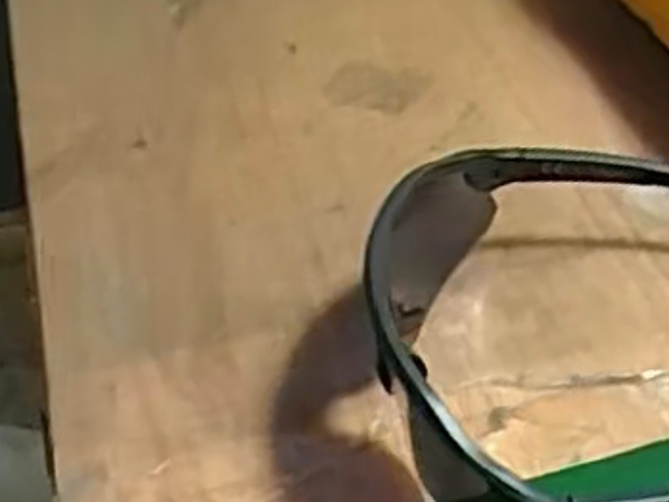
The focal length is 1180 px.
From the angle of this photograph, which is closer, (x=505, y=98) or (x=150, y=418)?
(x=150, y=418)

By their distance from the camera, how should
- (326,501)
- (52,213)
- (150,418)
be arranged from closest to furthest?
(326,501) → (150,418) → (52,213)

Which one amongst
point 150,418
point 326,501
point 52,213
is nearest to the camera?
point 326,501

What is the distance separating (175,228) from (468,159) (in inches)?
5.06

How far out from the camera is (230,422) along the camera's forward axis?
0.377 m

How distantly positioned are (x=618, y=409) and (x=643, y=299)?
49mm

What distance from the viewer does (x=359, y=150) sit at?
0.470 meters

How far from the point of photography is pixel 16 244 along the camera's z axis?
1.180 meters

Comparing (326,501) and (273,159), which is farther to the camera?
(273,159)

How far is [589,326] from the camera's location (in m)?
0.387

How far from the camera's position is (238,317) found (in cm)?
41.5

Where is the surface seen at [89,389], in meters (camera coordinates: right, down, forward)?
(-0.080, 0.046, 0.397)

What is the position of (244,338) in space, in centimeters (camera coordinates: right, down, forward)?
(-3.0, 3.0, 40.7)

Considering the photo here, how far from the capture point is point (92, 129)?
0.507m

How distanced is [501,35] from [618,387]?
0.209 m

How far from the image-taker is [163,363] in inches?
15.89

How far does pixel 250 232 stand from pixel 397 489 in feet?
0.450

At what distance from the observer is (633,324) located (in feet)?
1.257

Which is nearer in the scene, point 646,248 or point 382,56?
point 646,248

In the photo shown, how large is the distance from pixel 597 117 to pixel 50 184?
22.8cm

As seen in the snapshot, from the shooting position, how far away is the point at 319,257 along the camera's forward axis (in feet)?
1.414

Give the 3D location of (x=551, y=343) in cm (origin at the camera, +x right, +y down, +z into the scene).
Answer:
(7.1, 3.1, 38.5)

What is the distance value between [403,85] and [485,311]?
0.435 ft
